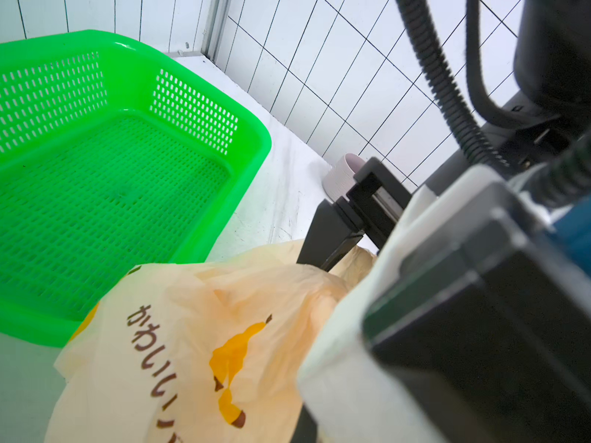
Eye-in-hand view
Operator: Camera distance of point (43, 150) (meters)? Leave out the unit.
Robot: 0.338
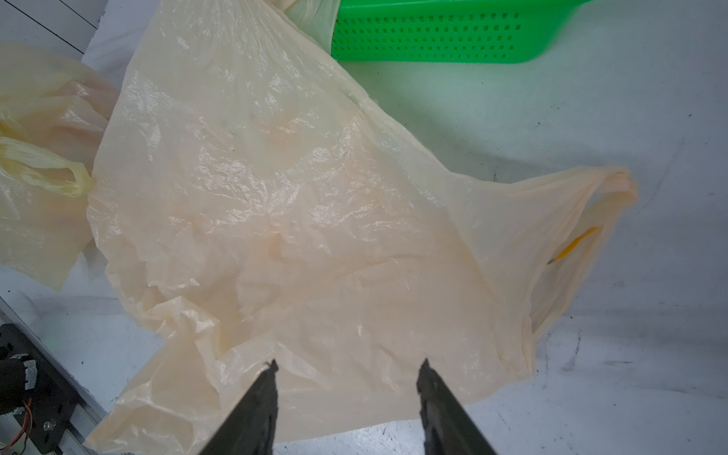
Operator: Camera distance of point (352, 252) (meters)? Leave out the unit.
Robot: 0.234
